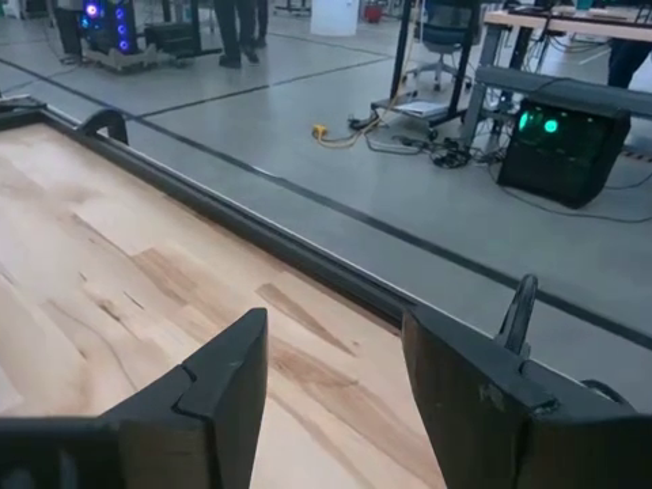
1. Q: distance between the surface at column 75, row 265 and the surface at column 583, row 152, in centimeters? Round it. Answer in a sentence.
distance from the surface at column 75, row 265 to the surface at column 583, row 152 is roughly 256cm
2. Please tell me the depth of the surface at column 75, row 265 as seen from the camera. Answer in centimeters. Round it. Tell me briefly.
The surface at column 75, row 265 sits 38cm from the camera.
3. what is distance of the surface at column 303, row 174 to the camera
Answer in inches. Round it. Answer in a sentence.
Measured from the camera, the surface at column 303, row 174 is 103in away.
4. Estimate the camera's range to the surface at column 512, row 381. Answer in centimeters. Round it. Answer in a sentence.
The estimated depth of the surface at column 512, row 381 from the camera is 7cm.
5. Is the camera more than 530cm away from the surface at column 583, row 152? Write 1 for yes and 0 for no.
0
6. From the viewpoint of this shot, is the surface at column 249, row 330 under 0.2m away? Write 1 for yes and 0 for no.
1
